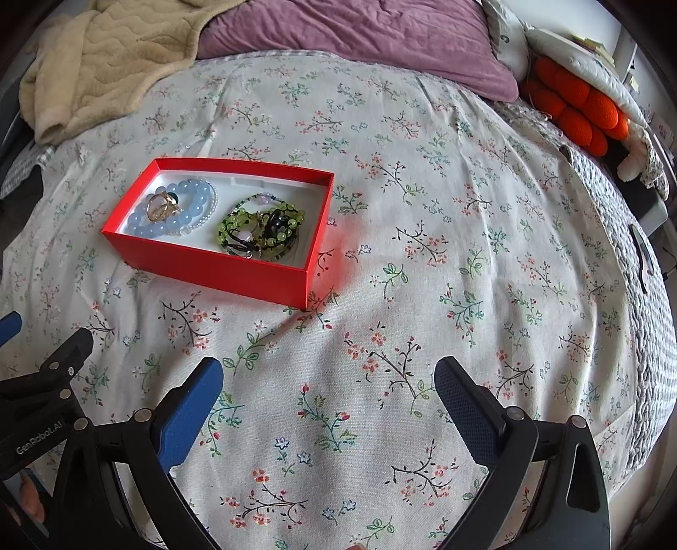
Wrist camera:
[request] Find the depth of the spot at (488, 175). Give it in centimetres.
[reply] 29.3 centimetres
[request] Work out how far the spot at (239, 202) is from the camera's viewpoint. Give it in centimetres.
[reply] 19.9 centimetres
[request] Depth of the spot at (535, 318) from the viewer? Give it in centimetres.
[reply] 20.7 centimetres
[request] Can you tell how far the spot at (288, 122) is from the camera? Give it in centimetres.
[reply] 30.0 centimetres
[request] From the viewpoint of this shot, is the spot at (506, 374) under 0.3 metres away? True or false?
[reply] true
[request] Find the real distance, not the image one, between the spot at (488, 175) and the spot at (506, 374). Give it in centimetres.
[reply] 26.5 centimetres
